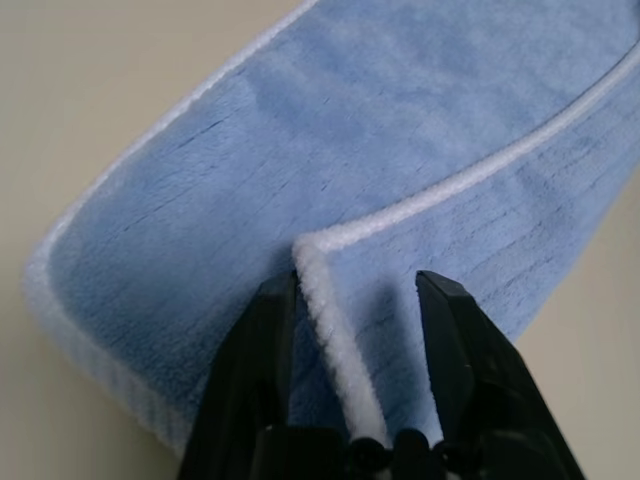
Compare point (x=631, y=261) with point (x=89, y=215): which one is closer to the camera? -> Looks like point (x=89, y=215).
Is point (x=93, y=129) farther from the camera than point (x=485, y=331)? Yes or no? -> yes
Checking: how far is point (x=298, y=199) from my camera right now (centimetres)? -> Depth: 14.8cm.
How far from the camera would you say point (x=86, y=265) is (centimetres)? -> Looks like 12.2cm.
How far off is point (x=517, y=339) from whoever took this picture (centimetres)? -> 14.5cm.
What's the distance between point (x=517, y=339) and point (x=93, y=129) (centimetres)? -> It comes to 16.9cm.
